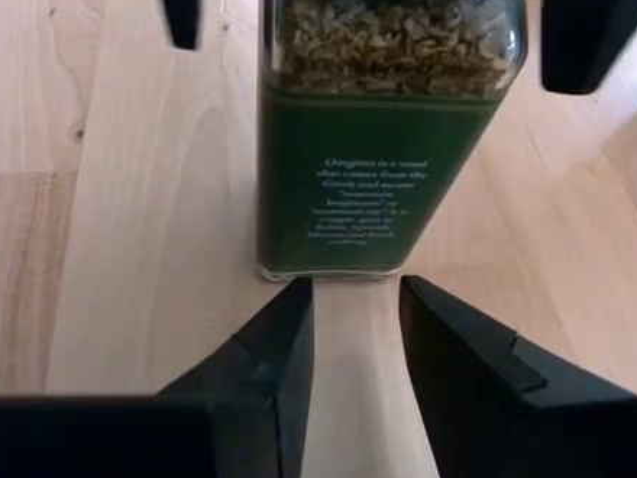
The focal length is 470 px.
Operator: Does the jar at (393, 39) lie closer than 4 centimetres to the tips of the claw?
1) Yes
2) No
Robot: 2
